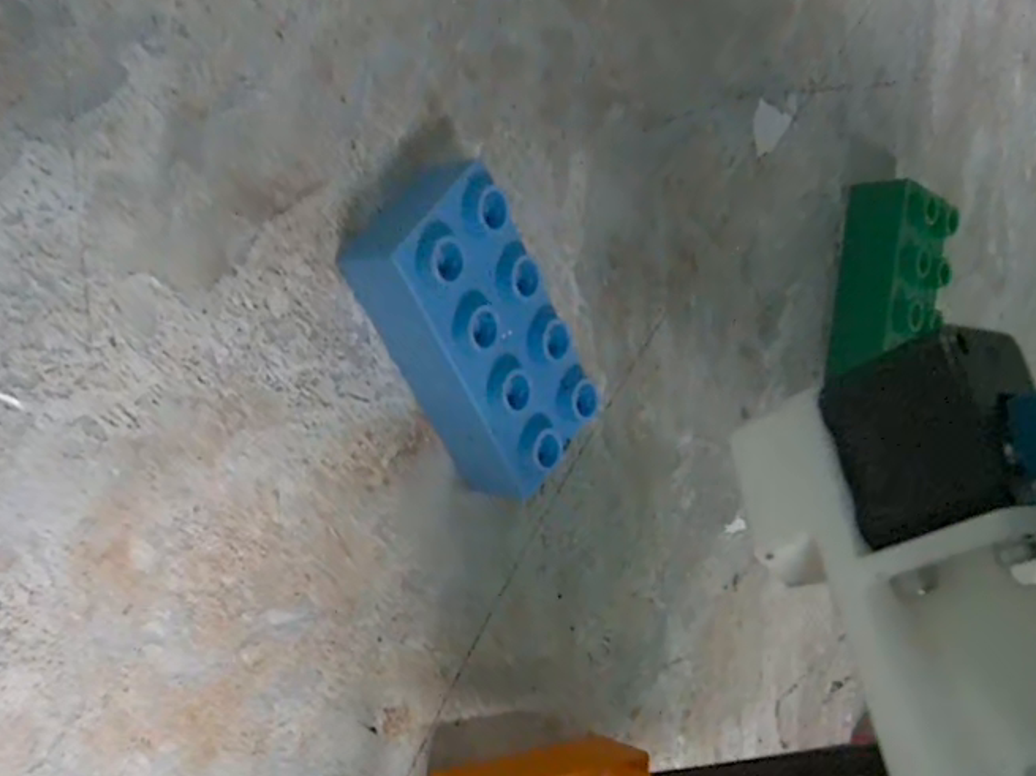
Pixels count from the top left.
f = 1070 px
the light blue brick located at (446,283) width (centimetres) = 3.5
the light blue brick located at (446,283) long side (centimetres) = 6.6
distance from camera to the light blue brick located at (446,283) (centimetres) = 21.3
